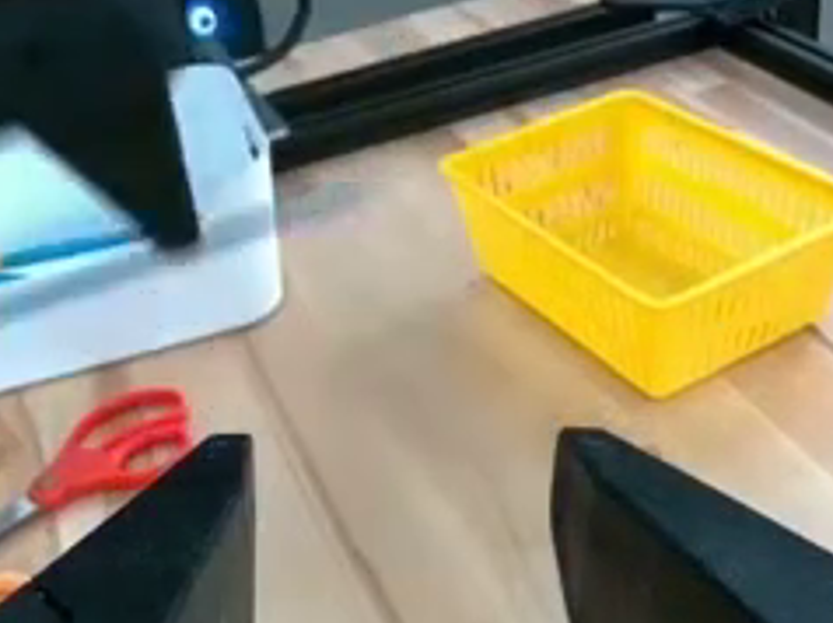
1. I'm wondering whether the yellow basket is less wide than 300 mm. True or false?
True
